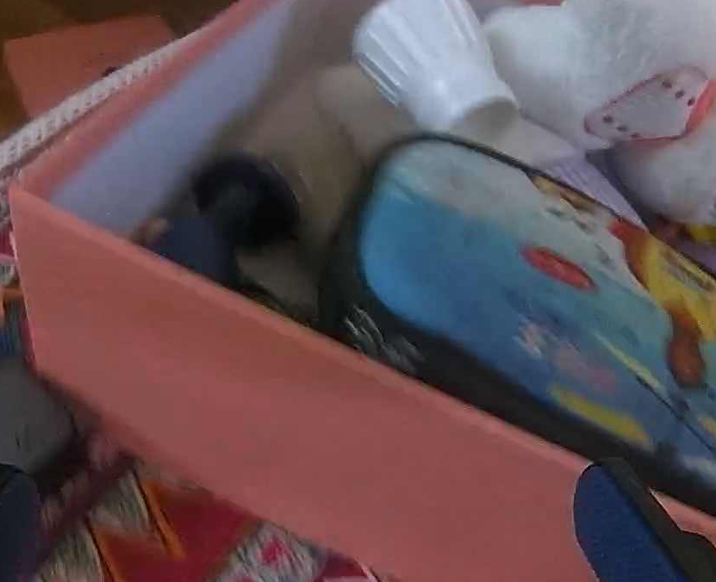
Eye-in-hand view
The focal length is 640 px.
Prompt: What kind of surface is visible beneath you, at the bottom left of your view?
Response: It is a colourful patterned fabric or rug with red, pink, white and orange in it.

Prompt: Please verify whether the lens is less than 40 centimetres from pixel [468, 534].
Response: yep

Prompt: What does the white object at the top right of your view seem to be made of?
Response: It seems to be made of soft, fluffy fabric like plush.

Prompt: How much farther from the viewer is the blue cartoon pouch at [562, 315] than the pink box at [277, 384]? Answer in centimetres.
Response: 3 centimetres

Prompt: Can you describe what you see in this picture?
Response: I see an open pinkish-orange box holding a dark-edged case with a colourful blue picture on it, a white ribbed object, something white and fluffy, and some dark items, with my gripper's tips at the bottom edge.

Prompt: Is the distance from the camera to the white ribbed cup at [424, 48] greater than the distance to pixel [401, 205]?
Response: yep

